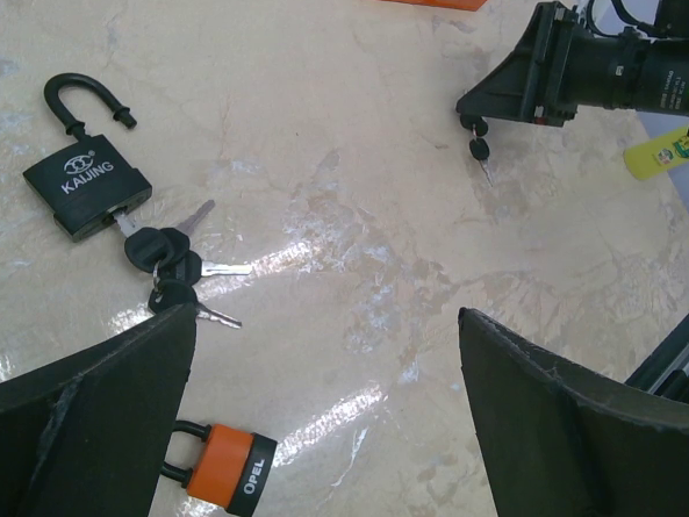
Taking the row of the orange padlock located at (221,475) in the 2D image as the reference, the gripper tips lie above it.
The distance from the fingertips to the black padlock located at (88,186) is 0.202 meters.
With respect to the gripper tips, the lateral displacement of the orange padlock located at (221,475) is 0.068 meters to the left.
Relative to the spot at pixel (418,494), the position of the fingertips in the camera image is higher.
